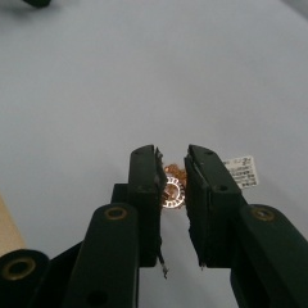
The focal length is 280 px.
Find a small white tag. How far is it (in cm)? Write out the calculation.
Position in the image: (243, 171)
Opposite edges: (238, 158), (245, 187)
Size in pixels = √((245 - 238)² + (187 - 158)²) = 30 px
True size ≈ 1.5 cm
Depth = focal length × true size / size in pixels = 280 × 1.5 / 30 = 14.0 cm
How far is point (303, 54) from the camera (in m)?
0.163
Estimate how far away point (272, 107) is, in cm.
15.2
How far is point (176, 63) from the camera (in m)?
0.169
